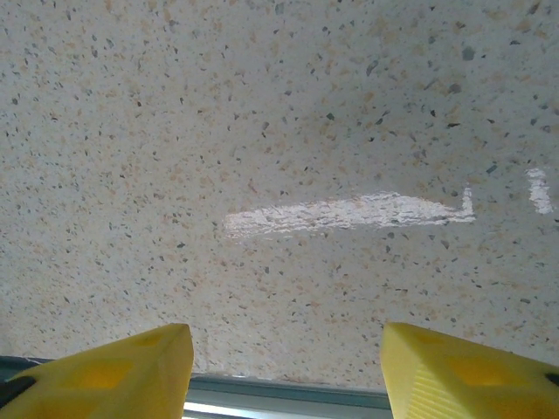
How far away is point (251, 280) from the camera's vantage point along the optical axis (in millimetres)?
174

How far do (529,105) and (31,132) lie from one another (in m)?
0.221

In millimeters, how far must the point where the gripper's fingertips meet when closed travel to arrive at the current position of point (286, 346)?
103

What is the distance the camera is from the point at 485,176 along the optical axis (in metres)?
0.117

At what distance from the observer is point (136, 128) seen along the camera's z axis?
0.155 metres

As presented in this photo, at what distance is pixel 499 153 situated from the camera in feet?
0.370

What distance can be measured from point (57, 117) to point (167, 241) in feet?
0.267

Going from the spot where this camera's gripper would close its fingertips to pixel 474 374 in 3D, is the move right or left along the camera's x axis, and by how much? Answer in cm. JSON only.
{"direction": "right", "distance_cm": 3.9}

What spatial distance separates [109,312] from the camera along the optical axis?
0.230m

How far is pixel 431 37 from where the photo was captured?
0.343 ft

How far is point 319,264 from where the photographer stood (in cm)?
15.6

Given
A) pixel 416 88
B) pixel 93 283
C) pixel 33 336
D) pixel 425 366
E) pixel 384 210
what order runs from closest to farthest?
pixel 425 366 → pixel 416 88 → pixel 384 210 → pixel 93 283 → pixel 33 336

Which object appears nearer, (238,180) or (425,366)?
(425,366)

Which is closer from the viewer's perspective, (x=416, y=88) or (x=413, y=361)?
(x=413, y=361)

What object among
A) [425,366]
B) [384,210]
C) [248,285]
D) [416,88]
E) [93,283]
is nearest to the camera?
[425,366]

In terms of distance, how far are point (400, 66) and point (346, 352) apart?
13.6 cm

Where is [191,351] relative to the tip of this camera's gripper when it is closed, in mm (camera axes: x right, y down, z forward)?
(-26, 3, 0)

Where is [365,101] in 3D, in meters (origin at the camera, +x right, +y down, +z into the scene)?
(0.030, -0.039, 0.119)

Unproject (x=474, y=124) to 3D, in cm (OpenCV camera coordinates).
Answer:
(6.4, -2.9, 11.1)

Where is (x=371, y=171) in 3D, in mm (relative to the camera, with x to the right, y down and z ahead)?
(34, -16, 129)

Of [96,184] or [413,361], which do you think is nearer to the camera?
[413,361]

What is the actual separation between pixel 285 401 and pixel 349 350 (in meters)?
0.075

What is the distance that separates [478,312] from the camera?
0.141 metres

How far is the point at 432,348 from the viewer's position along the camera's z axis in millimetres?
73

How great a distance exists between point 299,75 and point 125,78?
77mm

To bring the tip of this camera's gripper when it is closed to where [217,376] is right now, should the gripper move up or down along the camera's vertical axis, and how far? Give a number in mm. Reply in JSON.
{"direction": "down", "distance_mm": 72}

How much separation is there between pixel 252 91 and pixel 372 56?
4.5cm
